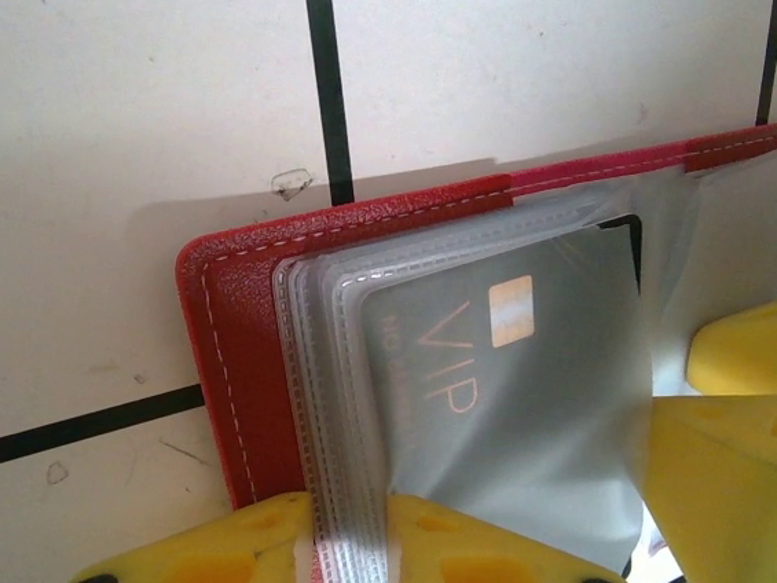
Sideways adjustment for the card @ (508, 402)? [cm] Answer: Right 2.9 centimetres.
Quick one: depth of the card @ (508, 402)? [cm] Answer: 9.9 centimetres.
